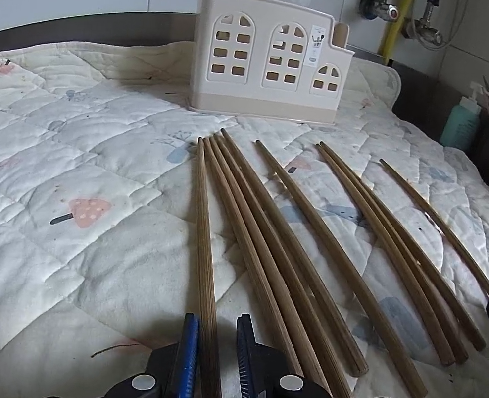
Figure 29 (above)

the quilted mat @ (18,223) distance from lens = 0.147 meters.
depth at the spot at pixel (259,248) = 0.164 meters.
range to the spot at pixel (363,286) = 0.151 meters.
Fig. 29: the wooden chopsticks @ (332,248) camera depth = 0.176 meters.
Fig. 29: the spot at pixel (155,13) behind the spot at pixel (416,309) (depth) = 0.226 meters.
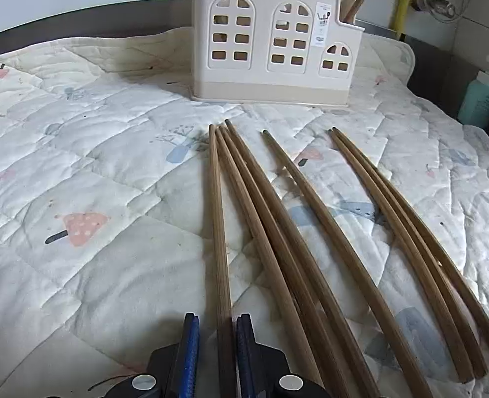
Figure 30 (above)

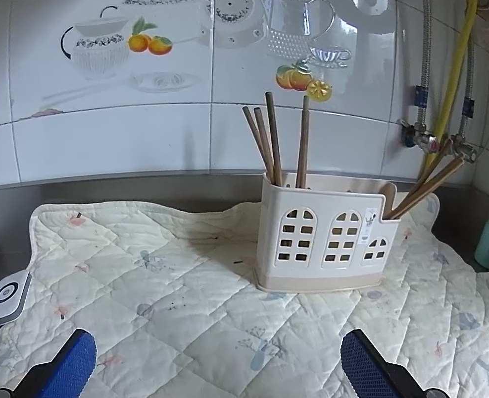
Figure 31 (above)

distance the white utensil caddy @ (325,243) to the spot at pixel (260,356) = 0.160 meters.
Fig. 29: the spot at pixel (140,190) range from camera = 0.194 meters.
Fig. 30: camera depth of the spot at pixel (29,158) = 0.212 meters.
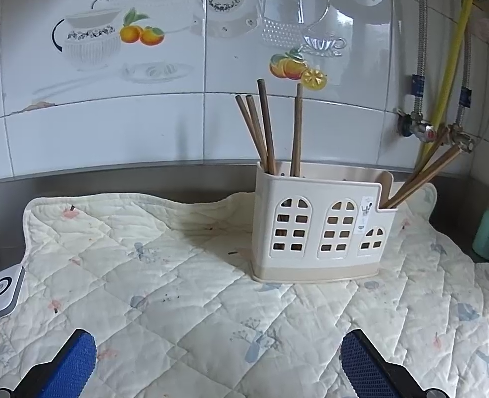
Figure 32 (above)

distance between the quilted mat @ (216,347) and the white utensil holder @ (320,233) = 0.183 meters.
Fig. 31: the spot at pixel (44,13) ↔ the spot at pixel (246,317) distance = 0.533 meters.
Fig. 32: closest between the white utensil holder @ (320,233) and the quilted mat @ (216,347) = The quilted mat.
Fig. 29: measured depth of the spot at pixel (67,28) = 0.339 meters.
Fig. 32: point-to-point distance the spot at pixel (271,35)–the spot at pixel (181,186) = 0.279 meters.
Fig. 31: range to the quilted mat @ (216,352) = 0.281 meters.
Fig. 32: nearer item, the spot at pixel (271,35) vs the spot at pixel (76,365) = The spot at pixel (76,365).
